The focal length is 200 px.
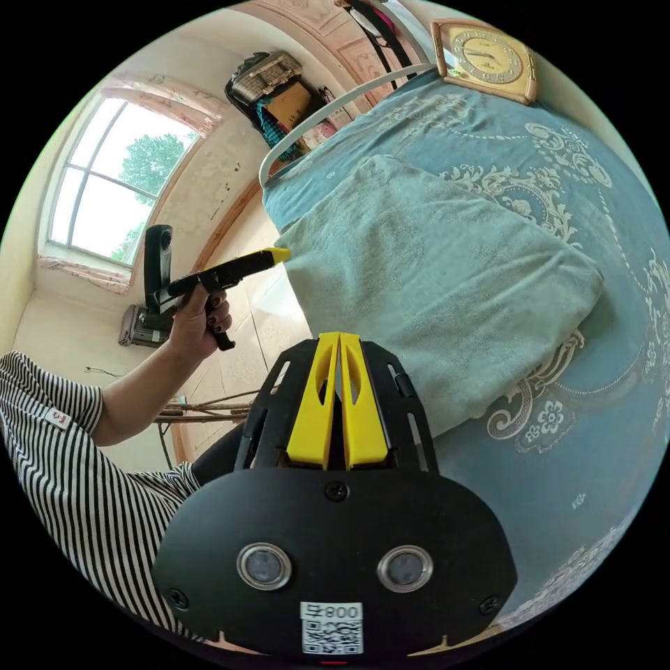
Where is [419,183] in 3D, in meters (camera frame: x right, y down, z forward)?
(0.119, -0.231, 0.219)

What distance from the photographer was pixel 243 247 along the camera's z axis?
6.222ft

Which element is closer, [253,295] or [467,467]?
[467,467]

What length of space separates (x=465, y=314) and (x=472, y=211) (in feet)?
0.455

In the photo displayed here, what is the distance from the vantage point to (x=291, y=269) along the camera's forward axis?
31.6cm

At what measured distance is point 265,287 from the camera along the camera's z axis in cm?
148.4

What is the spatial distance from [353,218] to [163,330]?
3.838 metres

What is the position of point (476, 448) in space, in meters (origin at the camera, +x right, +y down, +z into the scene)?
(0.154, 0.120, 0.168)

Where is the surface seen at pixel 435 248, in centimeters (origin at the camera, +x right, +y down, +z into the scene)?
(12.8, -12.1, 22.3)

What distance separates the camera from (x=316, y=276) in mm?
295

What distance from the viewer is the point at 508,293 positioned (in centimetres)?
17.4

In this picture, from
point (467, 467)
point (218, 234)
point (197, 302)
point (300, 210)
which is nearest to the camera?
point (467, 467)

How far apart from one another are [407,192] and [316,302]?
219 mm

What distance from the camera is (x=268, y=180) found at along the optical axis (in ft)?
1.699

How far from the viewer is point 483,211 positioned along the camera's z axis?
6.99 inches

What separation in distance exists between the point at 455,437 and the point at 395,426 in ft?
0.580

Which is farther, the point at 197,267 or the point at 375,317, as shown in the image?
the point at 197,267

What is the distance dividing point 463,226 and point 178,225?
323.2cm

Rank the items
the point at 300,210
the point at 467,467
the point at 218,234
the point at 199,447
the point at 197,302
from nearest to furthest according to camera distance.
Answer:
the point at 467,467 < the point at 197,302 < the point at 300,210 < the point at 199,447 < the point at 218,234

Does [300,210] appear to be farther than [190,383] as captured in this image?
No

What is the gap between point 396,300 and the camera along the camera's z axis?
0.242 metres

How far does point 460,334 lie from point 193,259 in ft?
11.739

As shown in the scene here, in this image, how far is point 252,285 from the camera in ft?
5.232
